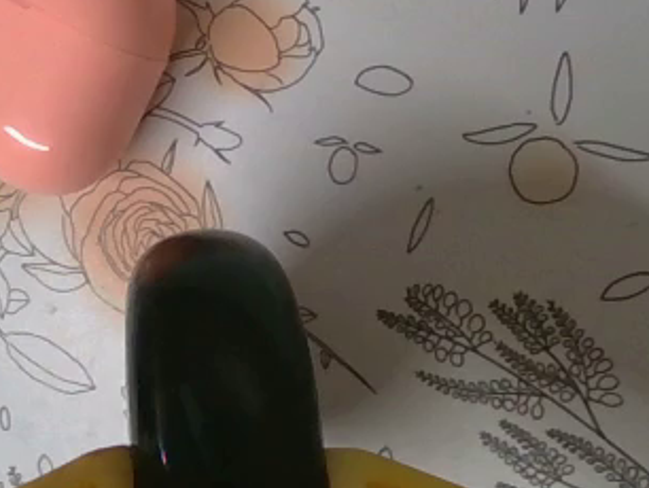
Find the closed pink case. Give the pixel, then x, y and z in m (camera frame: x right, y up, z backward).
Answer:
[13,18], at (-0.047, 0.034, -0.118)

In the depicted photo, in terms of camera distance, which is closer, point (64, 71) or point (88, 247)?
point (64, 71)

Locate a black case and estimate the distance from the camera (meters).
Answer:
(225, 410), 0.082 meters

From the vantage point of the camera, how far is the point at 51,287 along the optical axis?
146mm

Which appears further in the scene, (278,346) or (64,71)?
(64,71)

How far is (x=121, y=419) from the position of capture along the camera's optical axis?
144 mm

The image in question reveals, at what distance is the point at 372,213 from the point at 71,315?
58 mm

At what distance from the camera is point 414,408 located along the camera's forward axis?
12.8 cm

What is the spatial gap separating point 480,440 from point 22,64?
0.087 m

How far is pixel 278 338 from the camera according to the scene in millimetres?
87

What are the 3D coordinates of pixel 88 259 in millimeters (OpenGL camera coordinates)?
(-42, -3, -143)

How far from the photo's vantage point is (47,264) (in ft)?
0.479

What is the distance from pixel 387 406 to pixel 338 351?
0.035 feet

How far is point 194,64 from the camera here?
132mm

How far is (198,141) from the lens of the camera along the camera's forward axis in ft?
0.438

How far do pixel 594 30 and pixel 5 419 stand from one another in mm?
121

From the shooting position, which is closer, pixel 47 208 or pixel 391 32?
pixel 391 32

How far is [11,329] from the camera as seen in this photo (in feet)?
0.493

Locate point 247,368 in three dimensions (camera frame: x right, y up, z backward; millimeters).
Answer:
(-8, -12, -84)

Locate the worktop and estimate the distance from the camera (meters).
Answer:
(641, 92), 0.113 meters
